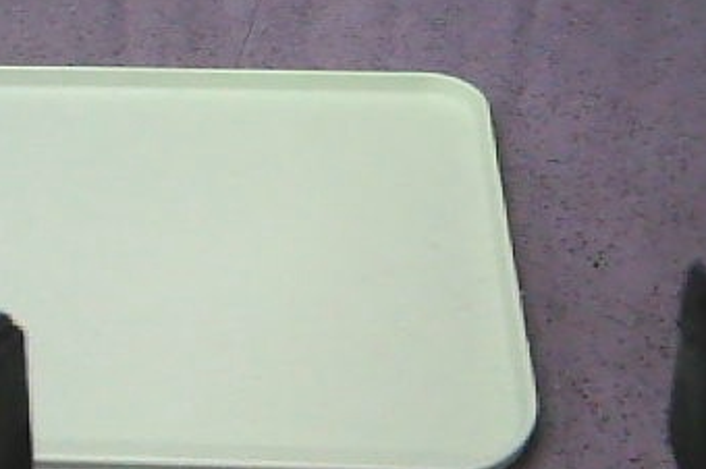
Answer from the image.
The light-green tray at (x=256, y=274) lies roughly 32.9 centimetres from the fingertips.
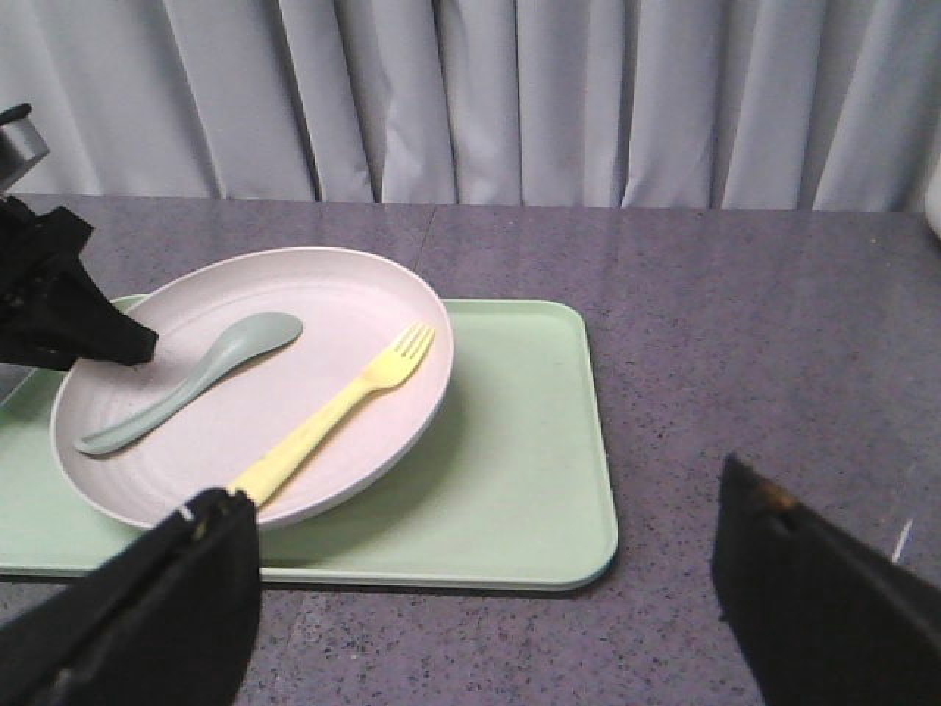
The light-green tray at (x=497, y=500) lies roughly 29.0 centimetres from the fingertips.
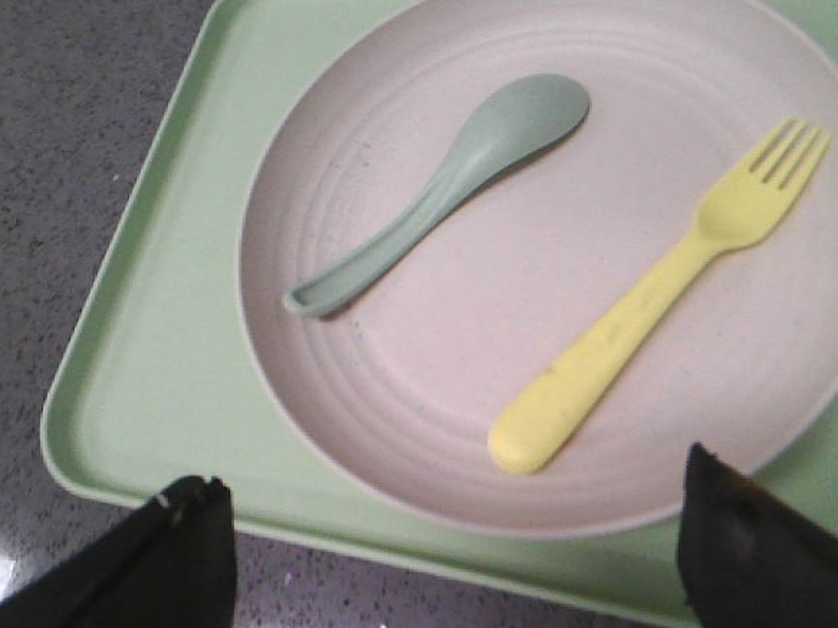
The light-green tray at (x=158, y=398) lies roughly 21.2 centimetres from the fingertips.
